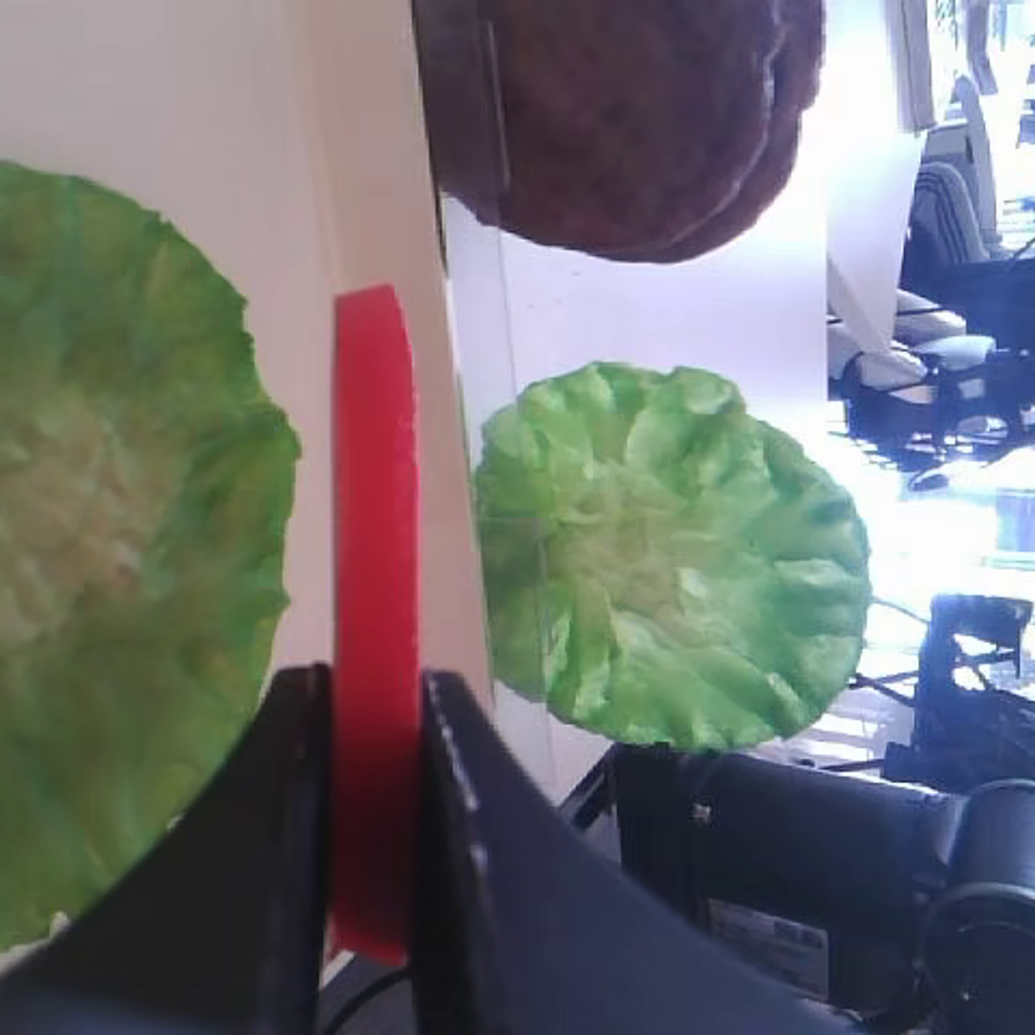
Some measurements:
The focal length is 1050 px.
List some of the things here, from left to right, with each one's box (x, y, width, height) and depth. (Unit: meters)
green lettuce leaf: [477, 362, 394, 386]; 0.301 m
brown round patty: [489, 0, 294, 254]; 0.239 m
brown round patty: [615, 0, 209, 263]; 0.234 m

